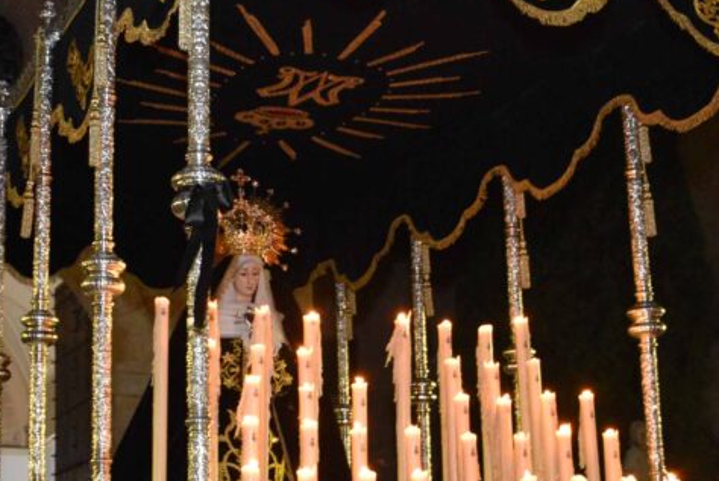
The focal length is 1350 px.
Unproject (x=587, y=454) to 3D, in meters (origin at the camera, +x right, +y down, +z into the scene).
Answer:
(0.88, 0.82, 5.19)

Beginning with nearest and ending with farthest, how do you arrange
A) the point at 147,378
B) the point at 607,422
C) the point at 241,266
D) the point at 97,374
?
1. the point at 97,374
2. the point at 241,266
3. the point at 147,378
4. the point at 607,422

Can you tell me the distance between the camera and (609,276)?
1320cm

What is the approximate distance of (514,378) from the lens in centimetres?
710

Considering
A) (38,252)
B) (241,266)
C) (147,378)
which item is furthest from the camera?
(147,378)

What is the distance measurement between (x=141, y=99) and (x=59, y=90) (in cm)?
51

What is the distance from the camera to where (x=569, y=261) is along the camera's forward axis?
43.4 ft

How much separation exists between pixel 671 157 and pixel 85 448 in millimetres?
7777

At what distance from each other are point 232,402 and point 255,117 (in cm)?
147

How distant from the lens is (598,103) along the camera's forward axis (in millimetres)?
6478

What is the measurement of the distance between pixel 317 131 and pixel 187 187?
3262 mm

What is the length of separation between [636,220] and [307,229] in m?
2.31

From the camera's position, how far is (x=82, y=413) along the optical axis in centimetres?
1055

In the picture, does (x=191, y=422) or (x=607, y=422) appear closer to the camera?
(x=191, y=422)

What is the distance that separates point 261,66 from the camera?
6.40m

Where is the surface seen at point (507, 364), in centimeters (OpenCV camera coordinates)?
(81, 68, 739)

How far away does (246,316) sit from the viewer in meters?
6.70

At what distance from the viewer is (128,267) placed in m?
7.81

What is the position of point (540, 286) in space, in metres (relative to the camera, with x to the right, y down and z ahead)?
(1.76, 0.45, 13.24)

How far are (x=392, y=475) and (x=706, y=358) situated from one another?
4.52m

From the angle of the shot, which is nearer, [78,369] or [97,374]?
[97,374]

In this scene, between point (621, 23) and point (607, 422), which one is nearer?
point (621, 23)

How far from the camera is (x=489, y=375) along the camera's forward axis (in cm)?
521
